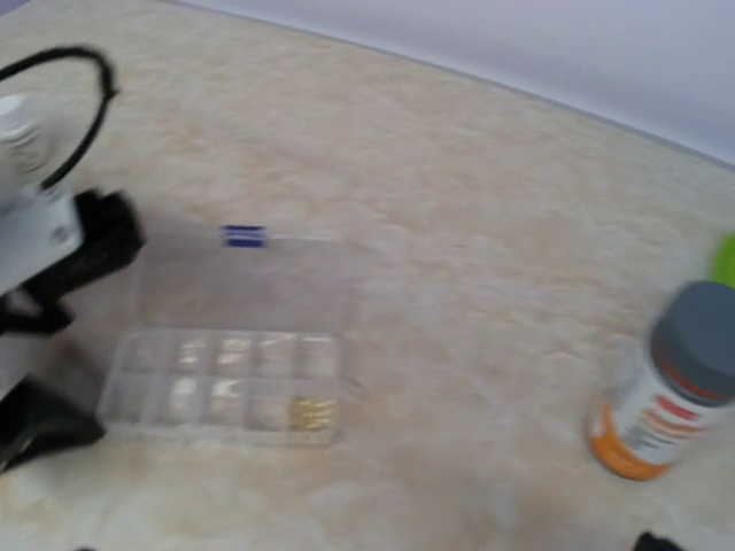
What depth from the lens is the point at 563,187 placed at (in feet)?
1.454

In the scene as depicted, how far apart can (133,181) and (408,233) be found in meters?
0.221

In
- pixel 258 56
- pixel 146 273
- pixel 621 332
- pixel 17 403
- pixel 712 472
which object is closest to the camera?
pixel 17 403

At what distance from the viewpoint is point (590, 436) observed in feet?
0.977

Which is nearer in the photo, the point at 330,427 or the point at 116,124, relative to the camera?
the point at 330,427

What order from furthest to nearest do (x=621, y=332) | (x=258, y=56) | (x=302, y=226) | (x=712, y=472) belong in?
(x=258, y=56) → (x=302, y=226) → (x=621, y=332) → (x=712, y=472)

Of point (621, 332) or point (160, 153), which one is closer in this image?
point (621, 332)

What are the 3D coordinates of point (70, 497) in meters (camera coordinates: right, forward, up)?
(-0.154, 0.280, -0.117)

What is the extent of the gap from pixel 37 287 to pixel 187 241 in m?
0.127

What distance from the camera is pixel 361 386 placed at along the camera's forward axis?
32.8cm

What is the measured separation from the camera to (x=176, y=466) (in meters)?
0.294

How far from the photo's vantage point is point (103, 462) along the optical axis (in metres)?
0.294

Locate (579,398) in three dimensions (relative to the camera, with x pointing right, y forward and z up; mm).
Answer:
(125, 322, -71)

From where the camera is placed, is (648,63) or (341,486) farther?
(648,63)

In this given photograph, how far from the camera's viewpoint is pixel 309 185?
44.1cm

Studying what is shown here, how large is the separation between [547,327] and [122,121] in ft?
1.323

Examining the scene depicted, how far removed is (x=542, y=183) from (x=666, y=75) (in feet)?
0.585

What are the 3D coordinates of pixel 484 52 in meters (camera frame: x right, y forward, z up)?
(0.124, 0.565, 0.226)

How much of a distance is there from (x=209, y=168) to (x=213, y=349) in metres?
0.174

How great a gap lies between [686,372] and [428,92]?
380 millimetres

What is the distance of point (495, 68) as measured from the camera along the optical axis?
570 mm

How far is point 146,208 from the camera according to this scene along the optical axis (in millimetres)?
424

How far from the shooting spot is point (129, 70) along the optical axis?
563mm
